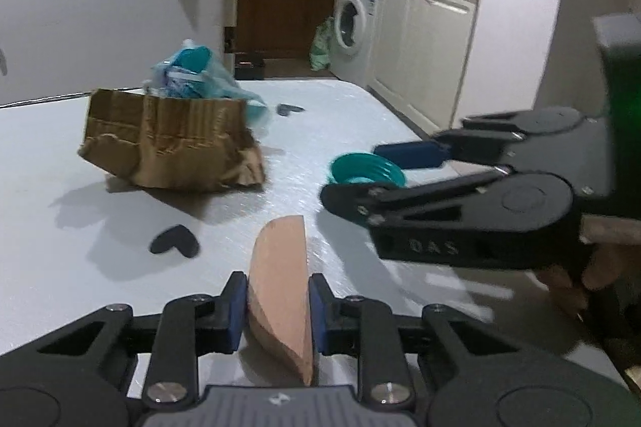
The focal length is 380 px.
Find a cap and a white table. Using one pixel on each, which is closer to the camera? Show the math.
Cap: pixel (366, 170), depth: about 25.0 cm
White table: pixel (1, 220), depth: about 20.1 cm
Depths: 20.1 < 25.0
Closer: white table
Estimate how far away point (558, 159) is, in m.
0.135
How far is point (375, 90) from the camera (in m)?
2.412
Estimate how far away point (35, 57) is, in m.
0.765
